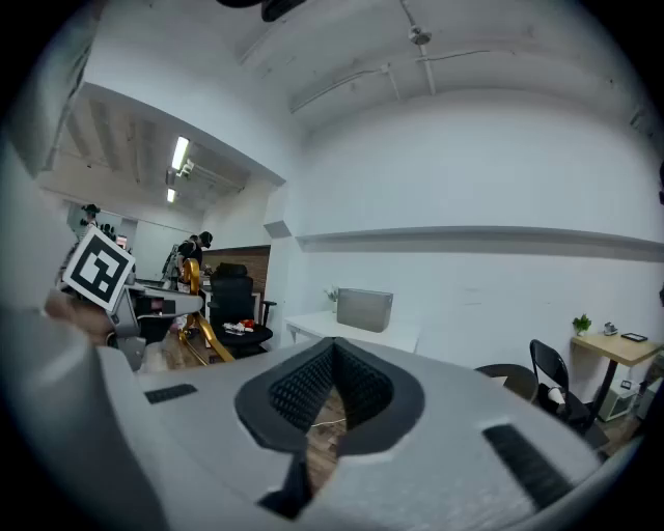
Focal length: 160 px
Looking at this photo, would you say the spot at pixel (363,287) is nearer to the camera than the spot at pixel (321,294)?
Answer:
Yep.
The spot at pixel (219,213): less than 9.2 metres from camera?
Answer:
Yep.
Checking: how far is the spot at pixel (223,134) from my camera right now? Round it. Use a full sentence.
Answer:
From the viewpoint of this photo, the spot at pixel (223,134) is 1.1 metres away.
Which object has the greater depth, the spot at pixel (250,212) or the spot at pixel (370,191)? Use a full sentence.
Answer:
Comparing the spot at pixel (250,212) with the spot at pixel (370,191), the object at greater depth is the spot at pixel (250,212).
